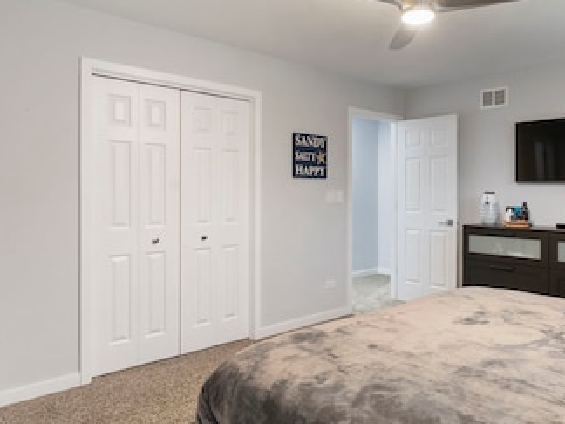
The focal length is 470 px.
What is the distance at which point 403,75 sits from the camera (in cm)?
471

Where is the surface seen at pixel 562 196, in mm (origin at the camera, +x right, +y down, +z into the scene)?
(2573, -143, 3885)

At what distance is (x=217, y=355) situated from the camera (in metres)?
3.89

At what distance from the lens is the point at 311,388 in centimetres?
147

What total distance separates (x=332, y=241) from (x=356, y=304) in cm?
100

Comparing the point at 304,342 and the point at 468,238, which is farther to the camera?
the point at 468,238

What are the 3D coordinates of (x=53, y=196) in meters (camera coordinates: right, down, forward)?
(-1.43, -0.11, 3.35)

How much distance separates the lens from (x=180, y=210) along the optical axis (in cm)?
391

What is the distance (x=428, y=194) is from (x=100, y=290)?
328cm

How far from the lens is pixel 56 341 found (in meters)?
3.39

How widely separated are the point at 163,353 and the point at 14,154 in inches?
68.5

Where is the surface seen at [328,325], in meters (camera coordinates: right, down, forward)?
(0.23, 0.50, 2.10)

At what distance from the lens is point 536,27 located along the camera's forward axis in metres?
3.13

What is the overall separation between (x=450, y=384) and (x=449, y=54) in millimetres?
3350

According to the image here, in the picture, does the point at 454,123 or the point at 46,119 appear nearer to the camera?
the point at 46,119

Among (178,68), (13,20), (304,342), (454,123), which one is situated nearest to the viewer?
(304,342)

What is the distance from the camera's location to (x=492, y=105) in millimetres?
4437

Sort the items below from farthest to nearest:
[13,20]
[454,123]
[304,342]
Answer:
[454,123] > [13,20] > [304,342]

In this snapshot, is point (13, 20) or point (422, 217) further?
point (422, 217)

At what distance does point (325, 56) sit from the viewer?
13.7 feet

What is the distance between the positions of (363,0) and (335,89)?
1.83 m

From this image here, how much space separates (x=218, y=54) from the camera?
13.0 ft

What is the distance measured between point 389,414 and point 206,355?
2852mm
